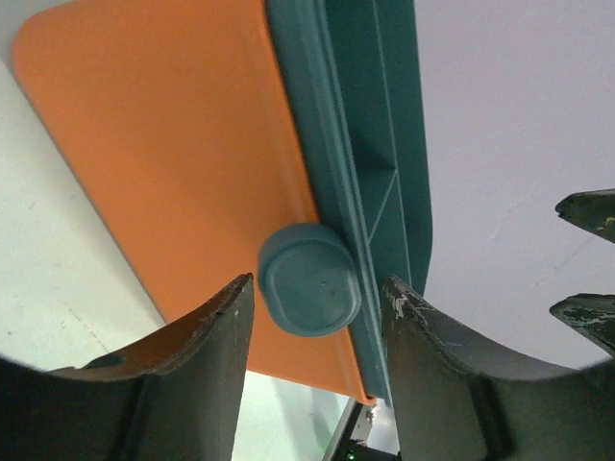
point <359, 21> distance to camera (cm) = 17.7
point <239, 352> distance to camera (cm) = 11.8
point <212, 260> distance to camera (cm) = 18.5
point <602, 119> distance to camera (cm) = 49.6
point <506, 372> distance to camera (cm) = 6.1
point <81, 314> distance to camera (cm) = 20.3
